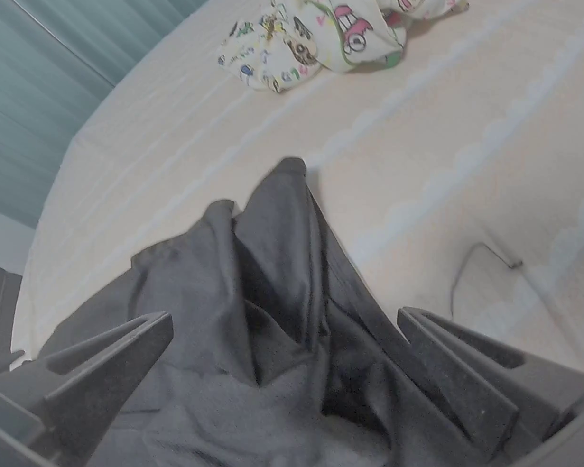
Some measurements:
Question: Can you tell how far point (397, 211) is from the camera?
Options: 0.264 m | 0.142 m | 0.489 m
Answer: 0.142 m

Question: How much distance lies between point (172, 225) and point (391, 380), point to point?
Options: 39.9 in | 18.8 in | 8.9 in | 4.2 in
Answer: 8.9 in

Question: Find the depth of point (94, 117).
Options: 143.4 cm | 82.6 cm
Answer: 82.6 cm

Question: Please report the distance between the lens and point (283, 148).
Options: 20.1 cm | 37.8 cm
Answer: 20.1 cm

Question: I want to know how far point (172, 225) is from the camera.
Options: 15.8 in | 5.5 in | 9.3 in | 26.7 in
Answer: 9.3 in

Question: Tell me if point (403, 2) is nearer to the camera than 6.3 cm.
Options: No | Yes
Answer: No

